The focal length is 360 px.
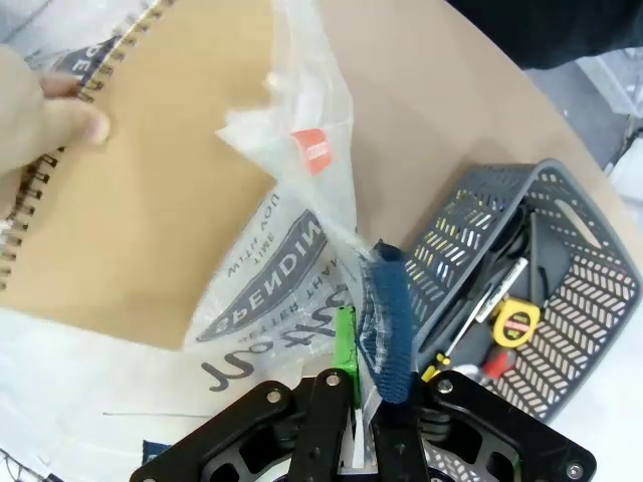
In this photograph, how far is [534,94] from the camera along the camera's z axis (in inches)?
13.68

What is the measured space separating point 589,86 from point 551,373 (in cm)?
165.0

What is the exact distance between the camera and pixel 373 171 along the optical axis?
35.5 centimetres

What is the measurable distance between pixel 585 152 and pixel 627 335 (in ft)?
1.239

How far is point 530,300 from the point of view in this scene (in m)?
0.398

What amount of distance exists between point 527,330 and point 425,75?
32.2cm

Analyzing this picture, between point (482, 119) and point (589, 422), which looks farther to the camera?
point (589, 422)

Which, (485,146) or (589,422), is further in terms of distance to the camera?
(589,422)

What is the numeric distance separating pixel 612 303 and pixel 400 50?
14.04 inches

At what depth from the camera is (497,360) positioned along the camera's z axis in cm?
40.4

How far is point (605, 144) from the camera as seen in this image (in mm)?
1349

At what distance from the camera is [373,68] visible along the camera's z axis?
12.88 inches

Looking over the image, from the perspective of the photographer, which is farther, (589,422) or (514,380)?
(589,422)

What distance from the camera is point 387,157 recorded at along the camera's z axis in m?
0.353

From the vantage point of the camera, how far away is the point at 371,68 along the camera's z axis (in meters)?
0.327

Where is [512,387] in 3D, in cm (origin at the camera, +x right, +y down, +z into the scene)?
(23.9, 17.4, 39.1)

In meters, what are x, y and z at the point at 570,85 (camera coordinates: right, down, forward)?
(1.136, -0.745, 1.276)

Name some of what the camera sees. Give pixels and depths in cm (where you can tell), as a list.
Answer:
- flat brown spiral-bound notebook [150, 190]
- yellow tape measure [513, 323]: 39.2 cm
